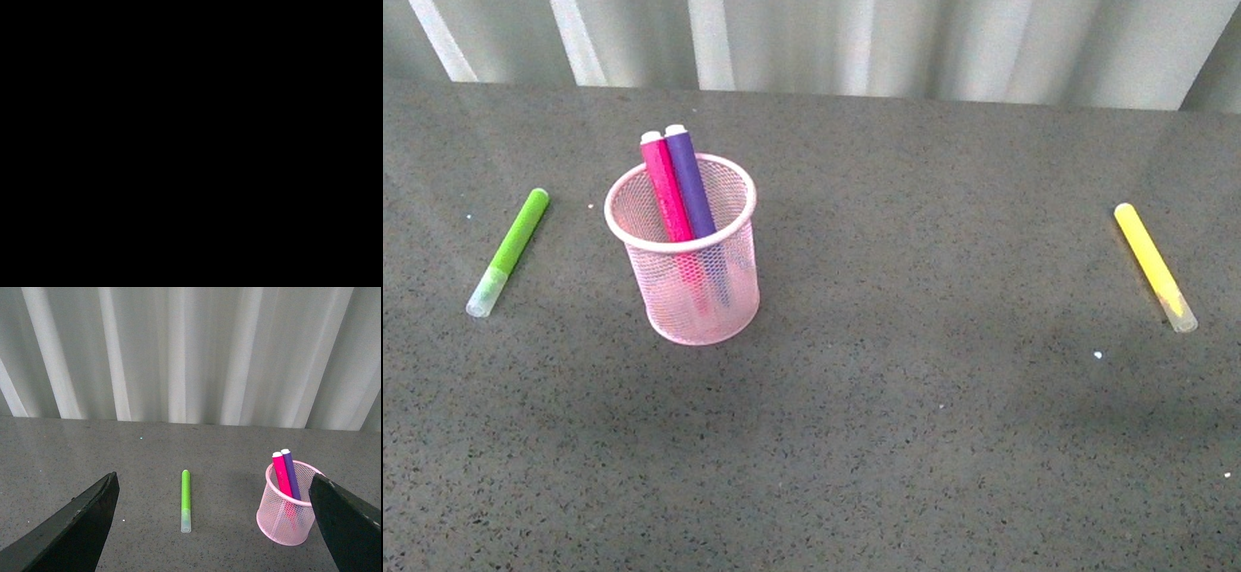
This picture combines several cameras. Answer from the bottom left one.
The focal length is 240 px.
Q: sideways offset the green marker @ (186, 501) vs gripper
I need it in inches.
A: left by 0.6in
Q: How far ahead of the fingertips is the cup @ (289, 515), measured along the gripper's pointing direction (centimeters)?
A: 14.7cm
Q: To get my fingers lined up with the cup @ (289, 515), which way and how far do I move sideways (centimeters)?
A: right by 12.7cm
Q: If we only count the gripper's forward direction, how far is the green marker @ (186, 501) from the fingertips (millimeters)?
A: 221mm
